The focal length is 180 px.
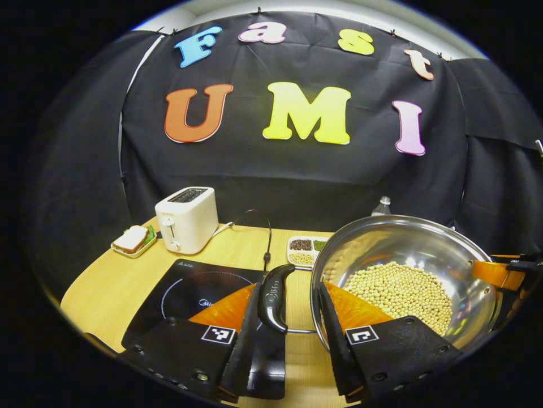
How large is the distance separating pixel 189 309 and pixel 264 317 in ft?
0.780

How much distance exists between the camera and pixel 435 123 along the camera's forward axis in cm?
48.8

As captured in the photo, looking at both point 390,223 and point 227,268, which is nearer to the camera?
point 390,223

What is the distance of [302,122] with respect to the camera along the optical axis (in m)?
0.645

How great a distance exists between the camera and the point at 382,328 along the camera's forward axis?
5.3cm

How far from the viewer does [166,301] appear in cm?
25.0

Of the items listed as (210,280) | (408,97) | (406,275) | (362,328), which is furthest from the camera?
(408,97)

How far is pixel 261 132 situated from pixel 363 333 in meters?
0.728

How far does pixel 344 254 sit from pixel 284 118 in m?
0.640

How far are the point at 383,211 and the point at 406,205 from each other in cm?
34.5

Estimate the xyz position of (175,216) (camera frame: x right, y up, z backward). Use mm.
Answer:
(-251, -34, -420)

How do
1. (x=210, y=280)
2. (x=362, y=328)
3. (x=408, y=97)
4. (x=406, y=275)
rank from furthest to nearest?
(x=408, y=97), (x=210, y=280), (x=406, y=275), (x=362, y=328)

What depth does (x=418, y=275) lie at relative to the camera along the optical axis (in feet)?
0.590

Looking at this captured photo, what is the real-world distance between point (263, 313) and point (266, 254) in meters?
0.369

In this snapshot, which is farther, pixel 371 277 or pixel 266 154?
pixel 266 154

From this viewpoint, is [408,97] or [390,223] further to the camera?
[408,97]

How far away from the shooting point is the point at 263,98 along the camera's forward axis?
0.614 m

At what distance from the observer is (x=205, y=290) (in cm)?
30.2

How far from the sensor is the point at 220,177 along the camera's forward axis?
717 millimetres

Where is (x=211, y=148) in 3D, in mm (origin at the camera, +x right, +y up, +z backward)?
(-249, 256, -681)

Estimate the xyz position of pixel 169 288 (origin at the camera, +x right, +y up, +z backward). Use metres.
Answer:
(-0.216, -0.190, -0.288)

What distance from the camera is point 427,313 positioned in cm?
11.8

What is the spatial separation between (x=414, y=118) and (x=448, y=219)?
55.5cm
